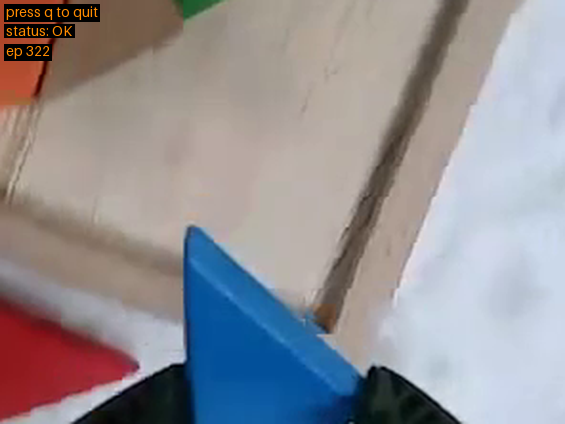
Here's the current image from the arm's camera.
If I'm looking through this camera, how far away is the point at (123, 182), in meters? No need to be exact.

The point at (123, 182) has a depth from the camera of 0.18 m.

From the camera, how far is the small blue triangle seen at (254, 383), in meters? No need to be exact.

In this image, the depth of the small blue triangle seen at (254, 383) is roughly 0.12 m.

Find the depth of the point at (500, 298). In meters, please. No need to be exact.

From the lens, the point at (500, 298) is about 0.20 m away.

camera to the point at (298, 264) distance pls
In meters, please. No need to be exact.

The camera is separated from the point at (298, 264) by 0.19 m.

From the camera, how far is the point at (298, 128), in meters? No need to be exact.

The camera is separated from the point at (298, 128) by 0.18 m.

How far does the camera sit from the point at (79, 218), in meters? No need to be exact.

Looking through the camera, the point at (79, 218) is about 0.19 m away.

